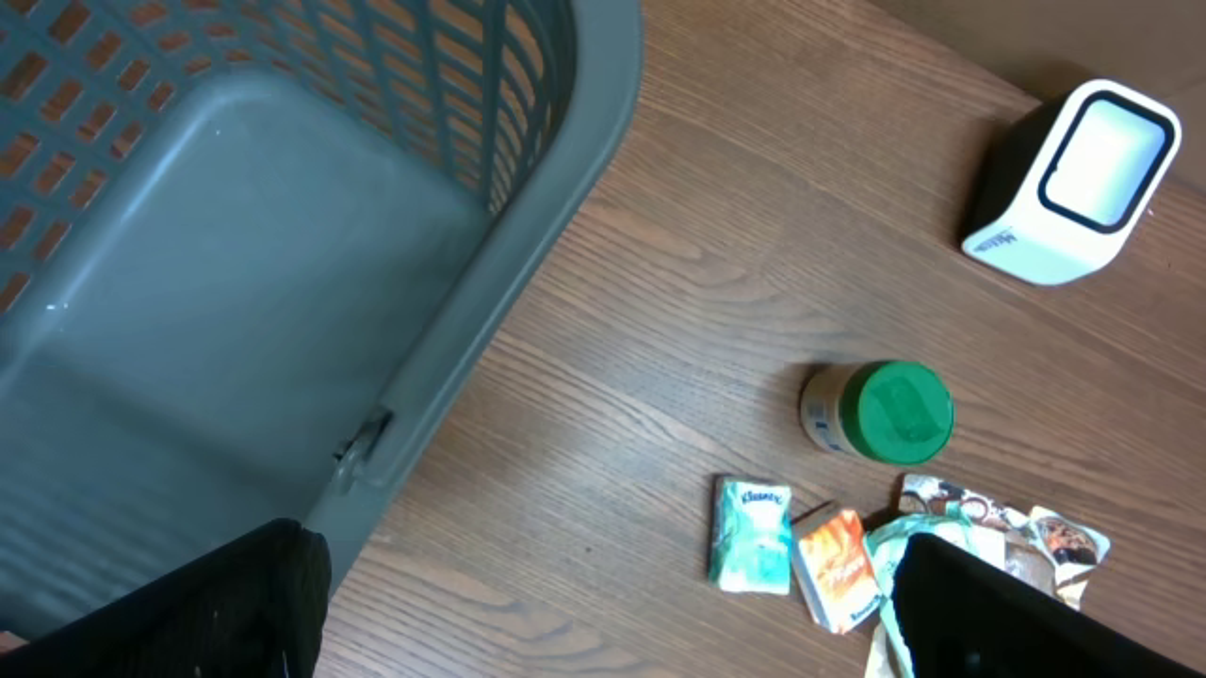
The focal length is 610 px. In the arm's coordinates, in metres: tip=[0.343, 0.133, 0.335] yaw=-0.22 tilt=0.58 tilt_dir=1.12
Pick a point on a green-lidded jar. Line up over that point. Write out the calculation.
Green-lidded jar: at (877, 405)
Where the gripper would land: (532, 436)
Error right in the image ≈ 0.208 m
Error up in the image ≈ 0.024 m
Image right, in the arm's axes = (cos(yaw), sin(yaw)) = (cos(-0.22), sin(-0.22)) = (0.976, -0.218)
Image up, in the arm's axes = (-sin(yaw), cos(yaw)) = (0.218, 0.976)
Move = error right · image right + error up · image up = 0.208 · (0.976, -0.218) + 0.024 · (0.218, 0.976) = (0.208, -0.022) m
Goal = tip + move = (0.343, 0.133) + (0.208, -0.022) = (0.551, 0.111) m
Distance to move = √(0.208² + (-0.022)²) = 0.209 m
Lined up already (within 0.02 m)? 0.209 ≥ 0.02, so no
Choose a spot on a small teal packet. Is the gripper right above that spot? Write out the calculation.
Small teal packet: at (750, 526)
Where the gripper would land: (532, 436)
Error right in the image ≈ 0.147 m
Error up in the image ≈ -0.058 m
Image right, in the arm's axes = (cos(yaw), sin(yaw)) = (cos(-0.22), sin(-0.22)) = (0.976, -0.218)
Image up, in the arm's axes = (-sin(yaw), cos(yaw)) = (0.218, 0.976)
Move = error right · image right + error up · image up = 0.147 · (0.976, -0.218) + (-0.058) · (0.218, 0.976) = (0.131, -0.089) m
Goal = tip + move = (0.343, 0.133) + (0.131, -0.089) = (0.474, 0.044) m
Distance to move = √(0.131² + (-0.089)²) = 0.158 m
Lined up (within 0.02 m)? 0.158 ≥ 0.02, so no
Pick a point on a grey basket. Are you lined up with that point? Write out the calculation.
Grey basket: at (298, 168)
Where the gripper would land: (532, 436)
Error right in the image ≈ -0.158 m
Error up in the image ≈ 0.175 m
Image right, in the arm's axes = (cos(yaw), sin(yaw)) = (cos(-0.22), sin(-0.22)) = (0.976, -0.218)
Image up, in the arm's axes = (-sin(yaw), cos(yaw)) = (0.218, 0.976)
Move = error right · image right + error up · image up = -0.158 · (0.976, -0.218) + 0.175 · (0.218, 0.976) = (-0.116, 0.205) m
Goal = tip + move = (0.343, 0.133) + (-0.116, 0.205) = (0.227, 0.338) m
Distance to move = √((-0.116)² + 0.205²) = 0.236 m
Lined up (within 0.02 m)? 0.236 ≥ 0.02, so no
